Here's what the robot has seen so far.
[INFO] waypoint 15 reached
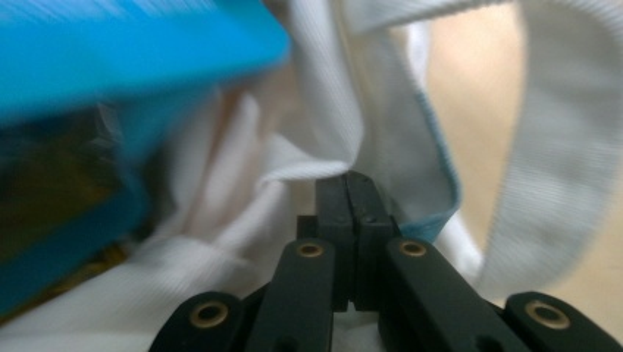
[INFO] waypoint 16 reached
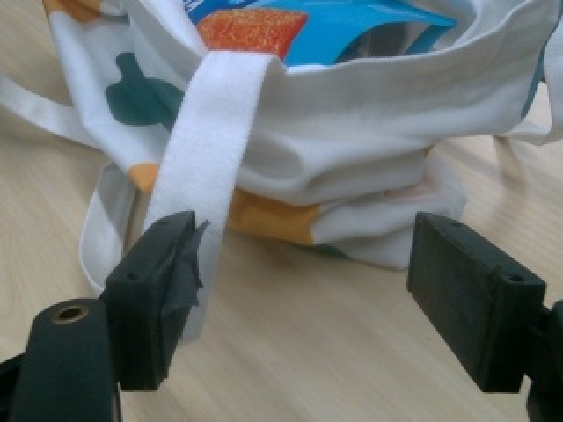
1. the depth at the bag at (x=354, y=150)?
149 millimeters
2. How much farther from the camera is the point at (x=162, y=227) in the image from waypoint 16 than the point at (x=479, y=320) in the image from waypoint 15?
39 millimeters
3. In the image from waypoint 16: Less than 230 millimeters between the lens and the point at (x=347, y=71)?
yes
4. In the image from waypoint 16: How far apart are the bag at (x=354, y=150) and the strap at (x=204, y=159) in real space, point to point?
59 millimeters
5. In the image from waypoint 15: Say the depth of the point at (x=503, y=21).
188 millimeters
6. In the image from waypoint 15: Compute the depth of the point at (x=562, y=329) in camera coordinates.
51 millimeters
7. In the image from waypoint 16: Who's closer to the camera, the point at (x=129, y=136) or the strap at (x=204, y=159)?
the strap at (x=204, y=159)
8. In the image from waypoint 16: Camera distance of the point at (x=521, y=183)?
264 millimeters
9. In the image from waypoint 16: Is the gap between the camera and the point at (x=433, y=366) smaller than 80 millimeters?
no
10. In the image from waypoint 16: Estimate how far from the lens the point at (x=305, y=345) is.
184 millimeters
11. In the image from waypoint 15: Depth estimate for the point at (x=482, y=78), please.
176 millimeters
